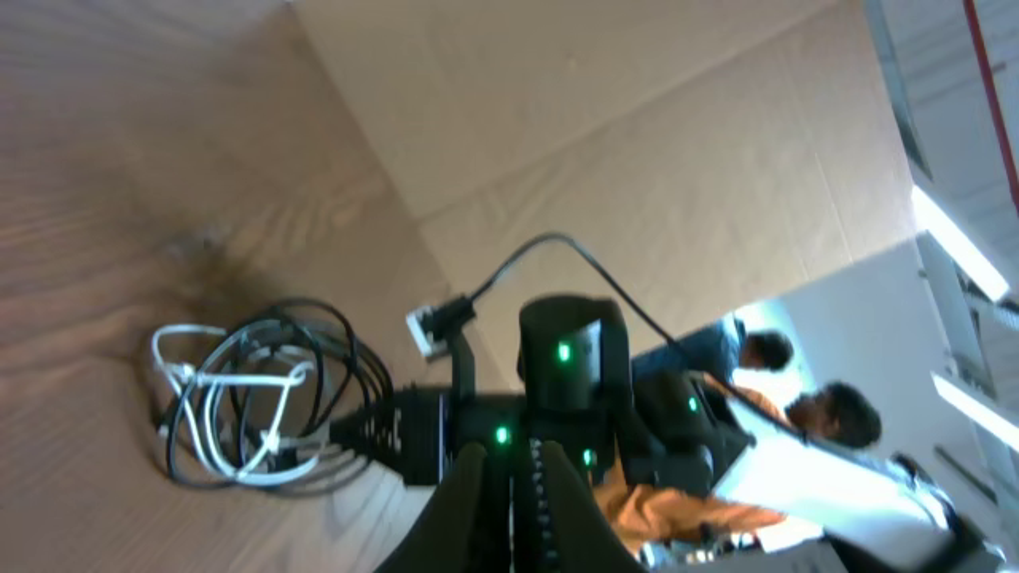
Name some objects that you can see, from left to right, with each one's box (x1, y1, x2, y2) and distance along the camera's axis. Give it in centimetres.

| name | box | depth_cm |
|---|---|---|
| white cable | [151, 320, 318, 487] | 34.5 |
| cardboard sheet | [296, 0, 914, 387] | 84.7 |

